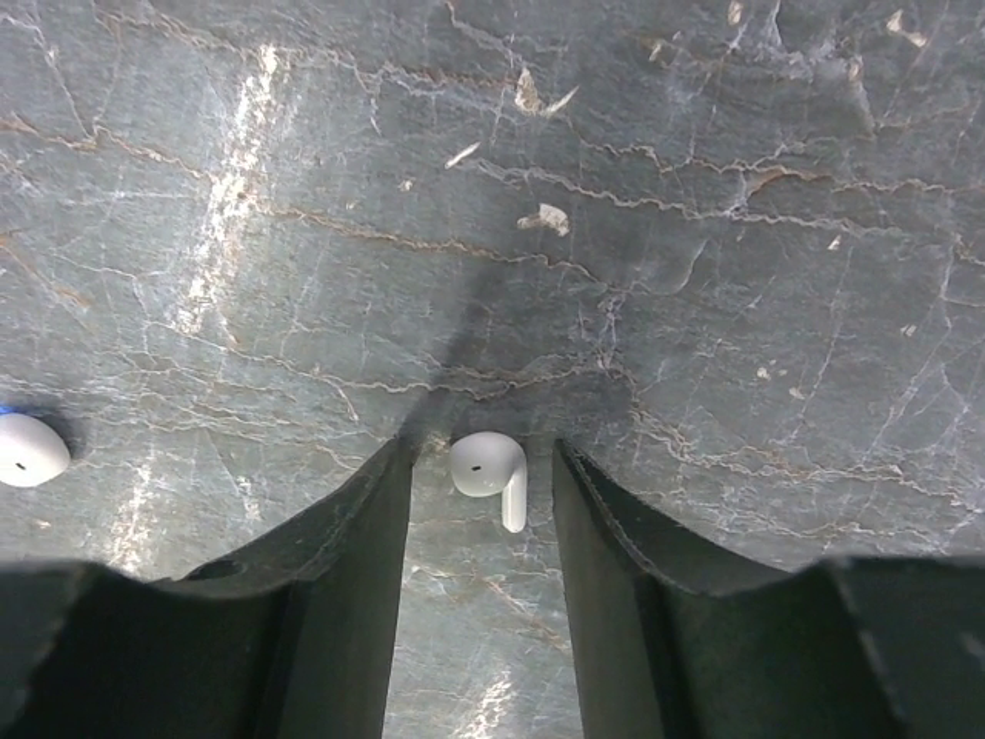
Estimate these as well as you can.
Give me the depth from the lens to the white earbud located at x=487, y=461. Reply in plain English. In this image, the depth of the white earbud located at x=487, y=461 is roughly 14.7 cm.
